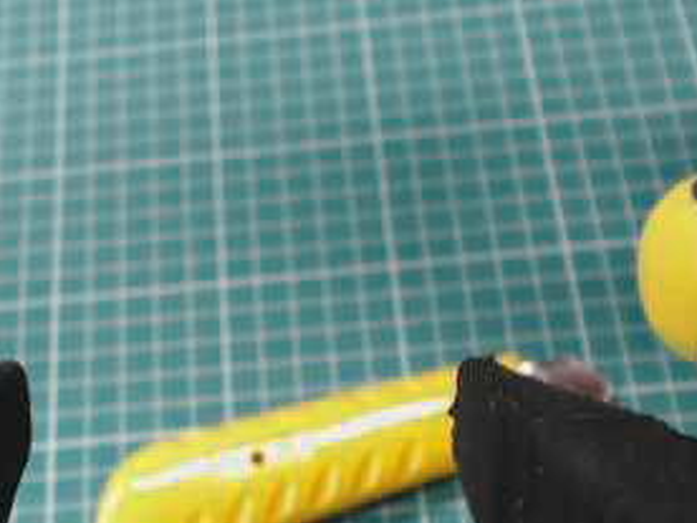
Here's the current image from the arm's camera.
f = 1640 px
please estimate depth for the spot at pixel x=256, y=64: approximately 52.0 cm
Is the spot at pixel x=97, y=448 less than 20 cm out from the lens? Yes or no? no
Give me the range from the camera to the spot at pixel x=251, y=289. approximately 46.9 cm
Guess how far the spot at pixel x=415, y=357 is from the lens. approximately 45.2 cm
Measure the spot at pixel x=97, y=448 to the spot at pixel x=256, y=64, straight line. approximately 14.3 cm
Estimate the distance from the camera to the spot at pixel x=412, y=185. approximately 48.8 cm
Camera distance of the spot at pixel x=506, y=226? approximately 47.7 cm
